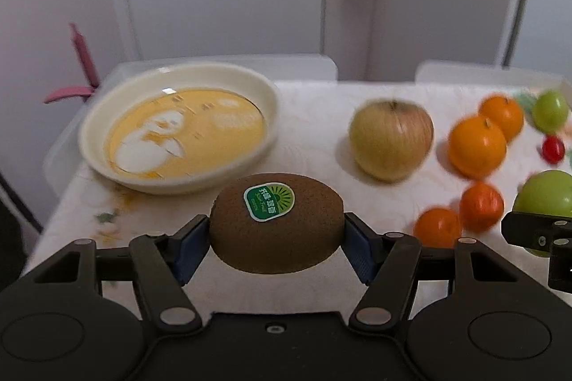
1. Project the centers of the apple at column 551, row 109 and the kiwi onto the image's horizontal axis. Which end of the resulting interval, right or left, comes from the kiwi?
left
2. If each half of the frame held a separate inventory, which half's inventory, right or left, would be missing the apple?
left
3. Which image half, left or right, should the arm drop a lid in so it is on the other side from the tangerine at column 476, row 143?
left
4. Would the claim 'the tangerine at column 476, row 143 sits to the left of the kiwi from the camera's view' be accurate?
no
5. In a camera coordinate system whose z axis points into the scene, would the kiwi sit at a lower z than the tangerine at column 476, row 143?
yes
6. For which would a laser rangefinder at the camera measure a longer light flight time: the apple or the kiwi?
the apple
